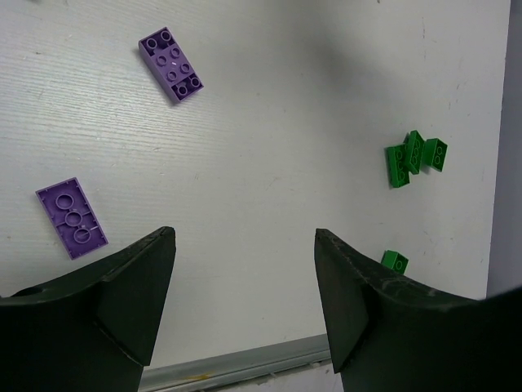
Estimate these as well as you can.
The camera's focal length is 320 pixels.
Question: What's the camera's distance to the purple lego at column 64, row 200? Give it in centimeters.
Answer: It's 26.7 centimeters away.

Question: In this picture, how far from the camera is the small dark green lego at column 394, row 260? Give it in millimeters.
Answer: 481 millimeters or so.

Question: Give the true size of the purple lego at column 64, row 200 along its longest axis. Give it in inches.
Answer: Around 2.4 inches long.

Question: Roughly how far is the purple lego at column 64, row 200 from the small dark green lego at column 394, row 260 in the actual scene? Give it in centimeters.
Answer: roughly 43.8 centimeters

